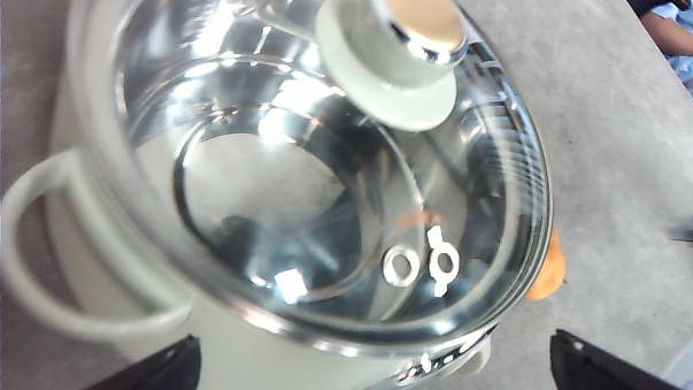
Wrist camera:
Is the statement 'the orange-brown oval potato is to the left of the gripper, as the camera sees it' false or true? False
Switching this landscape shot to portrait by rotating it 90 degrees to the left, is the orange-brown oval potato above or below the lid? Above
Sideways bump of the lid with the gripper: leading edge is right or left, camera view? Left
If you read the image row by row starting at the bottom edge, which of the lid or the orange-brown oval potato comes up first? The orange-brown oval potato
